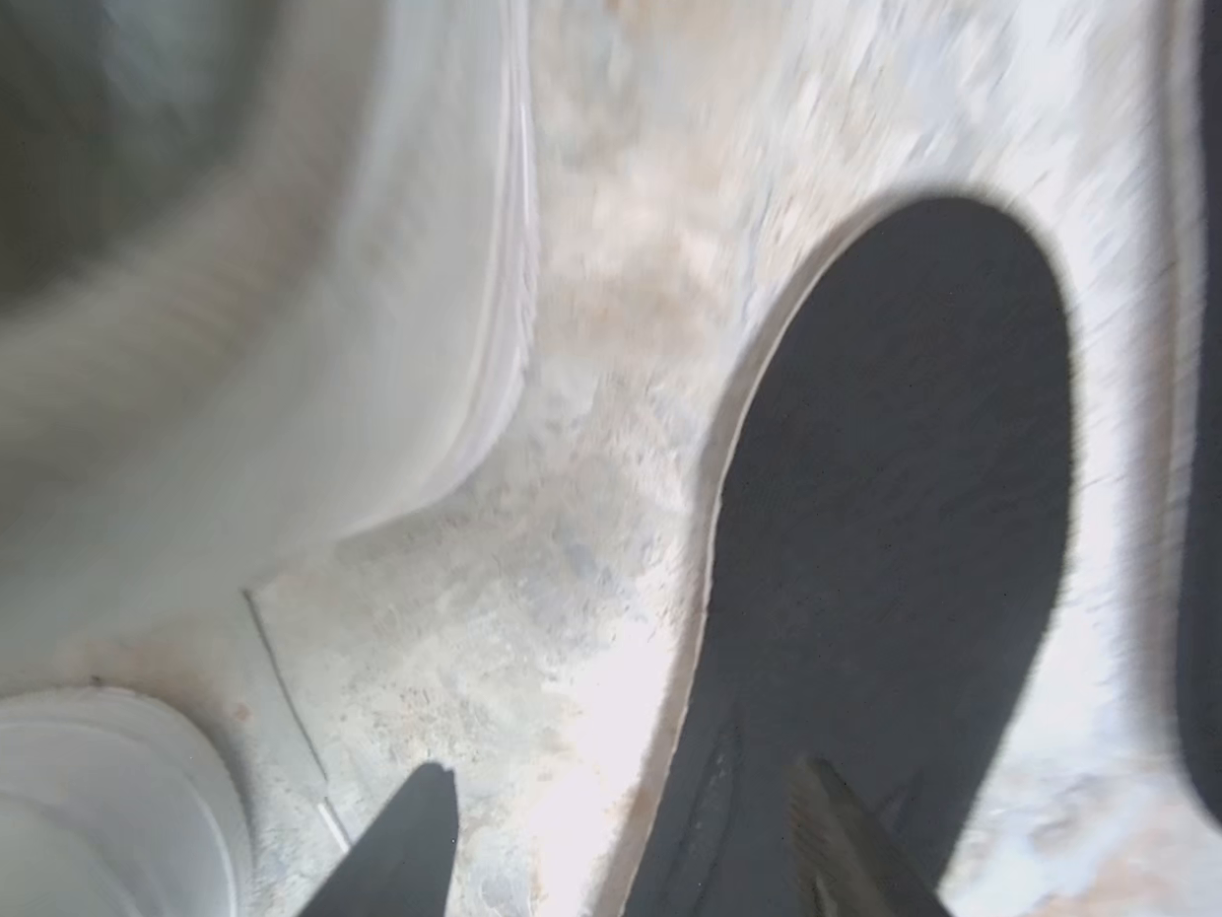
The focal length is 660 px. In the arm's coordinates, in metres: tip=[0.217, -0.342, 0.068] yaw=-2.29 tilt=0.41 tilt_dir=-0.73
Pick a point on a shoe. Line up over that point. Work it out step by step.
Shoe: pixel (34, 832)
Going straight down, the gripper lands at: (626, 630)
Error right in the image ≈ -0.109 m
Error up in the image ≈ -0.024 m
Image right, in the arm's axes = (cos(yaw), sin(yaw)) = (cos(-2.29), sin(-2.29)) = (-0.659, -0.752)
Image up, in the arm's axes = (-sin(yaw), cos(yaw)) = (0.752, -0.659)
Move = error right · image right + error up · image up = -0.109 · (-0.659, -0.752) + (-0.024) · (0.752, -0.659) = (0.054, 0.098) m
Goal = tip + move = (0.217, -0.342) + (0.054, 0.098) = (0.271, -0.244) m
Distance to move = √(0.054² + 0.098²) = 0.112 m
Lined up already (within 0.02 m)? 0.112 ≥ 0.02, so no
